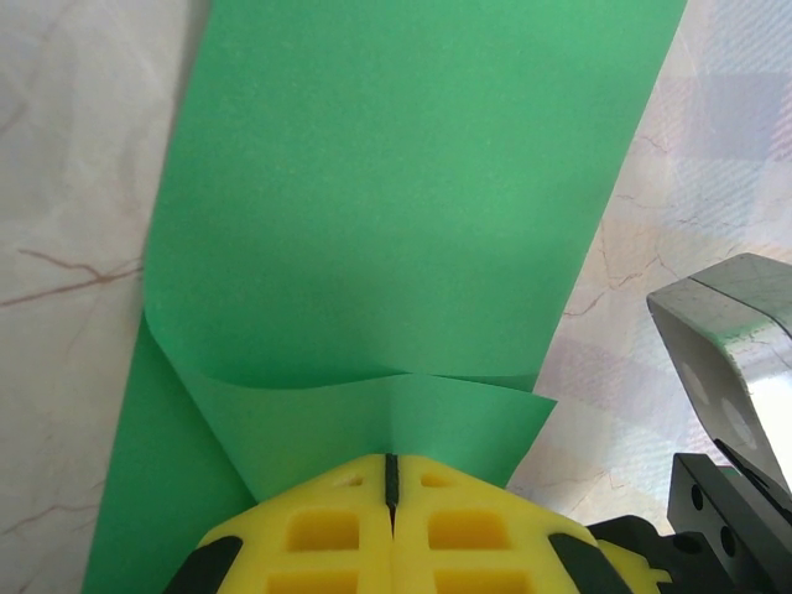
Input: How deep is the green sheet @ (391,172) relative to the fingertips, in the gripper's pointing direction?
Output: Around 9 millimeters.
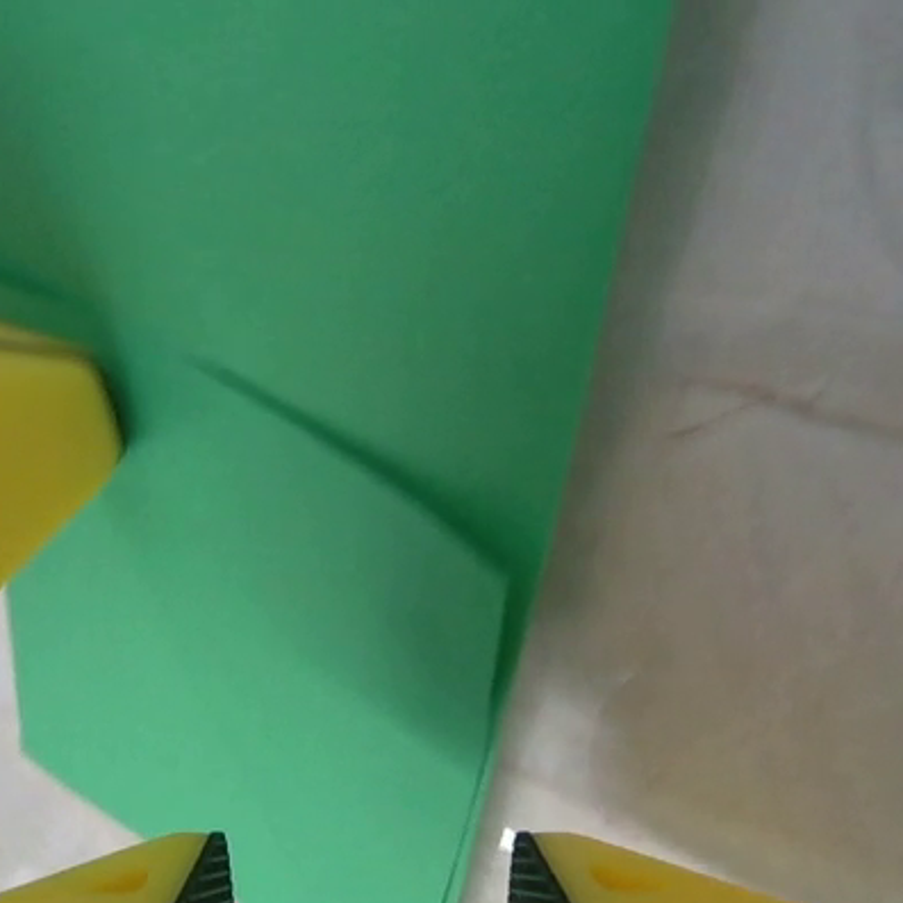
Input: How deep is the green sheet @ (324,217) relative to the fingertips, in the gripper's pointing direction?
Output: Around 26 millimeters.
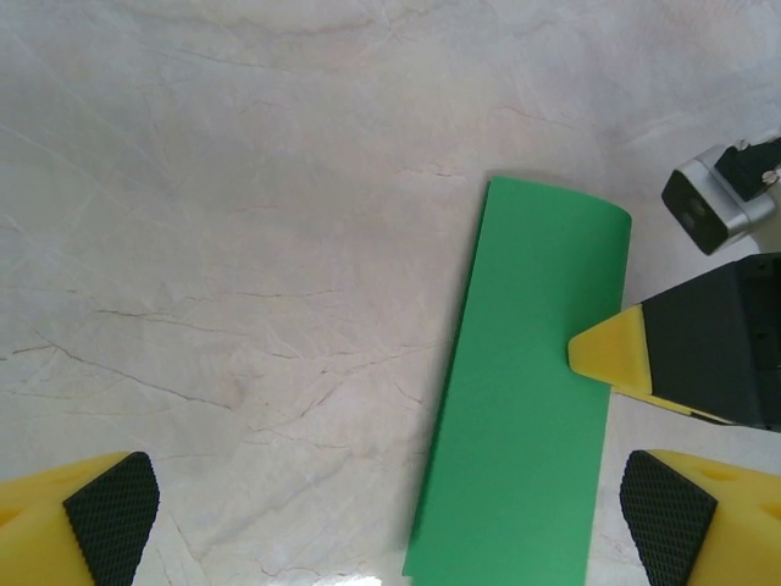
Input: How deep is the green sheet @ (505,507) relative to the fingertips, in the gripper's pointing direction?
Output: Around 84 millimeters.
